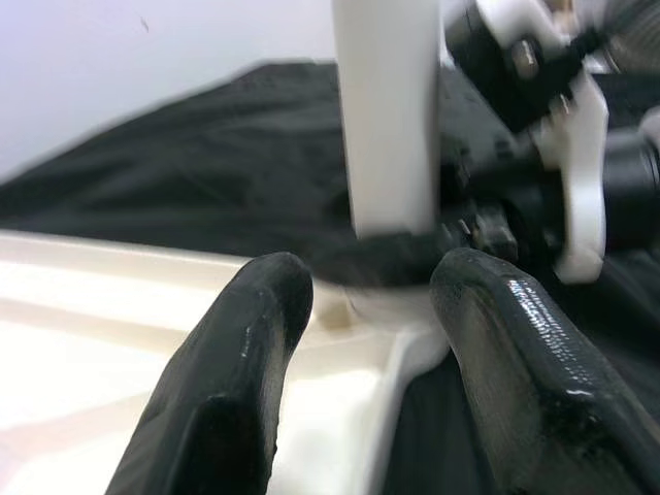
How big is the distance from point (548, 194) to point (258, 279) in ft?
0.362

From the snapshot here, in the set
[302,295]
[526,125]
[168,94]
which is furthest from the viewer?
[168,94]

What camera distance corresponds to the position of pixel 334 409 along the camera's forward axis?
183mm

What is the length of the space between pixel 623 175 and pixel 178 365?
147mm

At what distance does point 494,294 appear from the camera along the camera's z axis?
0.070m

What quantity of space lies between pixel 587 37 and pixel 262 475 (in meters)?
0.133

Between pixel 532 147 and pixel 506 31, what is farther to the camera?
pixel 532 147

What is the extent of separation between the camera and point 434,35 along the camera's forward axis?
0.133 m

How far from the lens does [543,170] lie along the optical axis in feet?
0.466

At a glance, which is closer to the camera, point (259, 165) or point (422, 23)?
point (422, 23)

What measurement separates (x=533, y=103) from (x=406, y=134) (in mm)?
43

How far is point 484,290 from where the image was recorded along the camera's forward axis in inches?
2.88

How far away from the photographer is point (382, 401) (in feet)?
0.602

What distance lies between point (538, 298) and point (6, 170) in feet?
1.765

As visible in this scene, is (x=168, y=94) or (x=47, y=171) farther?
(x=168, y=94)

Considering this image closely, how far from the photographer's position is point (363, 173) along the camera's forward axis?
0.515 feet

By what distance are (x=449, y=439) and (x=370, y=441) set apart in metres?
0.036

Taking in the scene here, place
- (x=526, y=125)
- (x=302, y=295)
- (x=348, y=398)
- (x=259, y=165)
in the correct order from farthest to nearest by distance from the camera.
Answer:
(x=259, y=165) → (x=348, y=398) → (x=526, y=125) → (x=302, y=295)

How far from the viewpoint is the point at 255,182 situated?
0.355 metres

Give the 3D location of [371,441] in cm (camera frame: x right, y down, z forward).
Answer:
(1.6, 8.2, 17.4)

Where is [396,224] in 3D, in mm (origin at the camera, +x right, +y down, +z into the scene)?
(24, -9, 163)

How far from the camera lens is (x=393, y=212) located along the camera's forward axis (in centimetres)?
16.1

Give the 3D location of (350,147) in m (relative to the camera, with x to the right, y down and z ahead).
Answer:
(0.006, -0.036, 0.154)
